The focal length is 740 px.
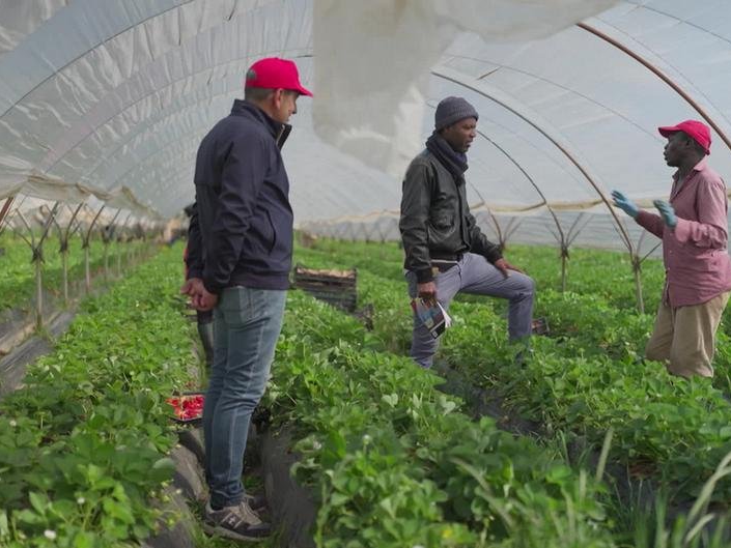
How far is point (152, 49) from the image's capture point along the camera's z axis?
6.58m

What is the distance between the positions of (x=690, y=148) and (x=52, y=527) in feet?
13.3

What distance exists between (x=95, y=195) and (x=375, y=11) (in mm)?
9432

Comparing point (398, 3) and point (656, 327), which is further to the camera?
point (656, 327)

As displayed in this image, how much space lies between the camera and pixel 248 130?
3.01 meters

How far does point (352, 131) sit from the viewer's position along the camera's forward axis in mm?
2862

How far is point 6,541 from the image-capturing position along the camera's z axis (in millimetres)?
2250

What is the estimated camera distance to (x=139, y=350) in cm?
455

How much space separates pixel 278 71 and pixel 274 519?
2.05 metres

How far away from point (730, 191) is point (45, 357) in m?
6.27

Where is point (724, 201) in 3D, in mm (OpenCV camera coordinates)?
(2211, -447, 4520)

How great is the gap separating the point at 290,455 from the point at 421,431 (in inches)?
35.9

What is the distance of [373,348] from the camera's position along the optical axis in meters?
5.70

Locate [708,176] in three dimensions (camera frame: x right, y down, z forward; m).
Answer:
(2.10, -0.60, 4.48)

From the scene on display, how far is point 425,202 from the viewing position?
14.4 ft

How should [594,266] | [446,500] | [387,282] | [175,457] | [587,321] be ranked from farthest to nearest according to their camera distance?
[594,266] → [387,282] → [587,321] → [175,457] → [446,500]

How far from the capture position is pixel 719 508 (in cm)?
266

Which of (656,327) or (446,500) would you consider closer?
(446,500)

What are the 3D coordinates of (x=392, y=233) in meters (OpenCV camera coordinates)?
(1.07, -1.61, 29.24)

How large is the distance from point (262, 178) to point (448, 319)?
169cm

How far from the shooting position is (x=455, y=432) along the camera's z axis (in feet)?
9.30

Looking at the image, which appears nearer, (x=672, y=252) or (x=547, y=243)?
(x=672, y=252)

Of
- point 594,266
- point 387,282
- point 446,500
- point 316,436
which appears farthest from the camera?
point 594,266
